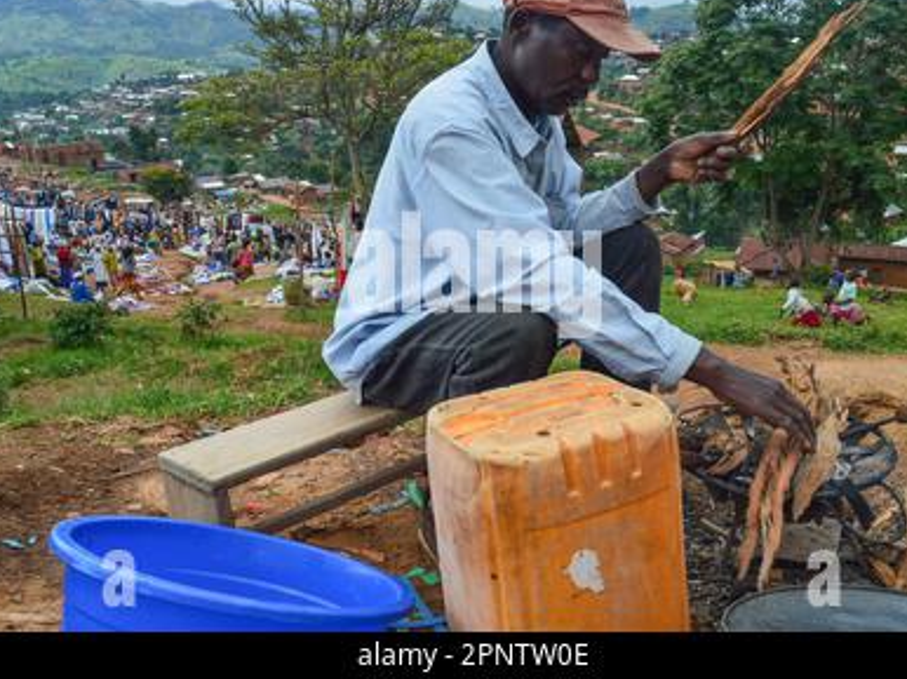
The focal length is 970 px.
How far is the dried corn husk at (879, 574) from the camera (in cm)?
263.3
